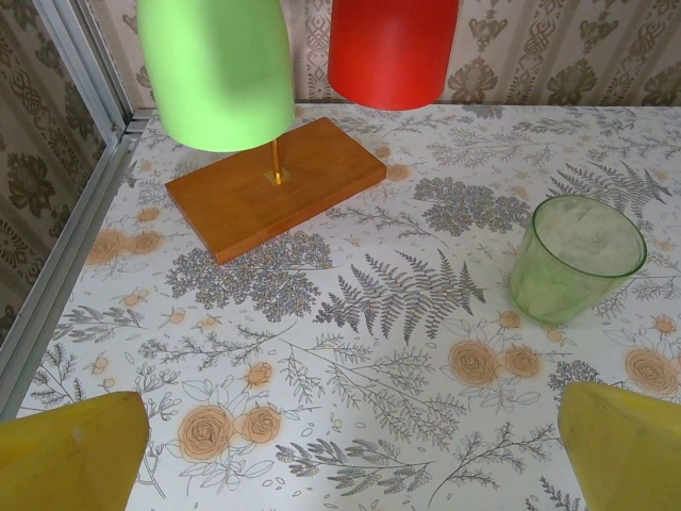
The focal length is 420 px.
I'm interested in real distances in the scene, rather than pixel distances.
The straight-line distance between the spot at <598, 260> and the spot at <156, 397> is 37.2 cm.
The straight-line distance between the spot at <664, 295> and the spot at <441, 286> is 21.2 cm.
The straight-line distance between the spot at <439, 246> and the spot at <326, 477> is 23.7 cm.
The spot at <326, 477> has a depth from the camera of 28.8 cm.
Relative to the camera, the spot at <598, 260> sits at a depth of 34.1 cm.
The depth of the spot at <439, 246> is 41.8 cm.
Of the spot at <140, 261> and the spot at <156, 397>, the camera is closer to the spot at <156, 397>.
